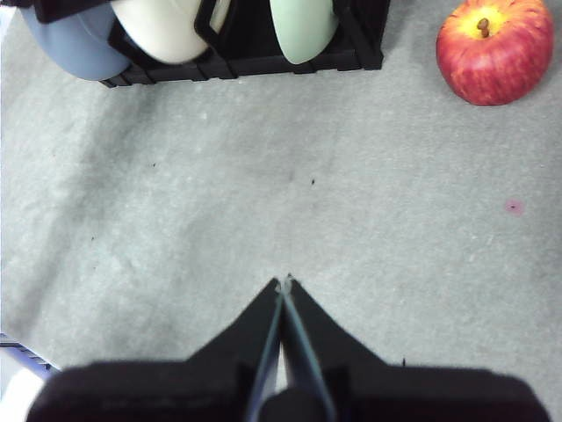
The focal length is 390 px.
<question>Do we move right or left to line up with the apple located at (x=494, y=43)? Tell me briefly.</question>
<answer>Compared with the jaws, the apple located at (x=494, y=43) is off to the right.</answer>
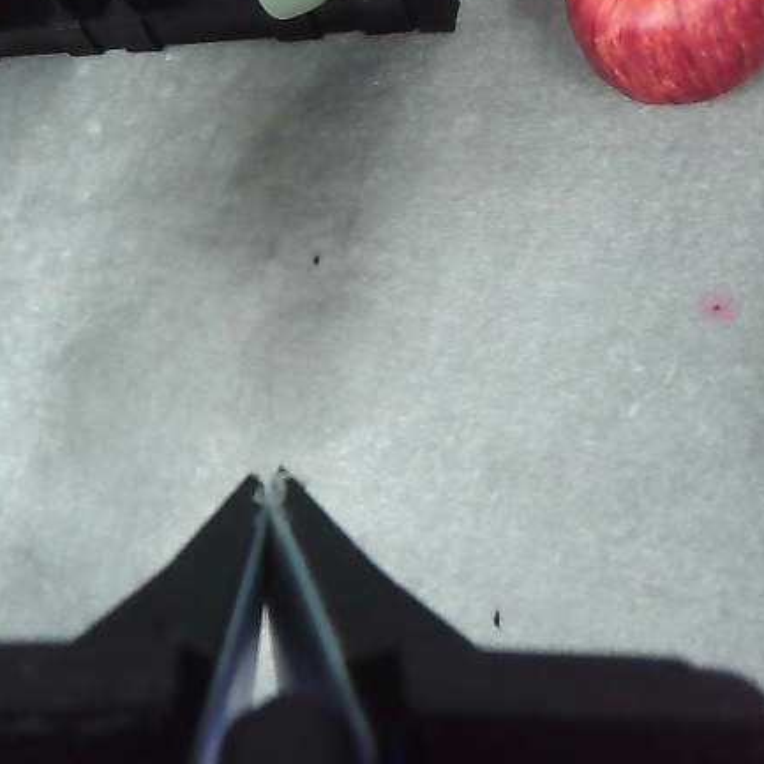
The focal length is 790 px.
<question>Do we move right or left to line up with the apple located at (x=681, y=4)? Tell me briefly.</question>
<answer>Compared with the jaws, the apple located at (x=681, y=4) is off to the right.</answer>
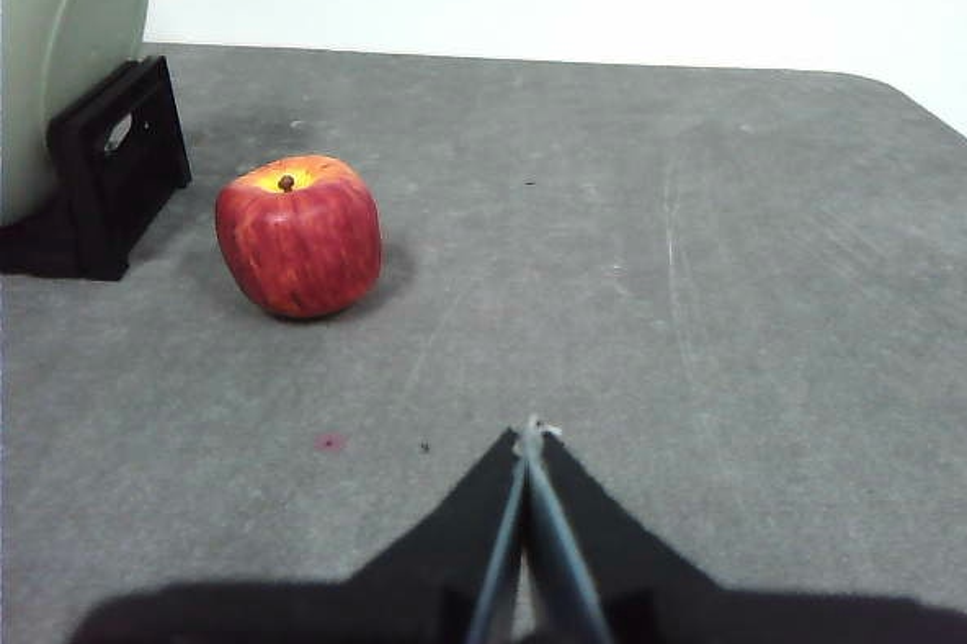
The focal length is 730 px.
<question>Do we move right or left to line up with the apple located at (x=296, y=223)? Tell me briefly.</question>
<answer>Compared with the jaws, the apple located at (x=296, y=223) is off to the left.</answer>
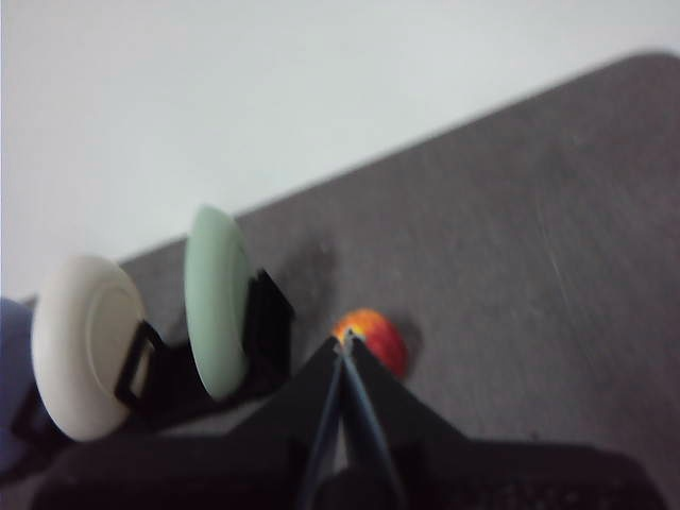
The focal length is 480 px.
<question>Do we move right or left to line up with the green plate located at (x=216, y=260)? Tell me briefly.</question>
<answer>Compared with the jaws, the green plate located at (x=216, y=260) is off to the left.</answer>
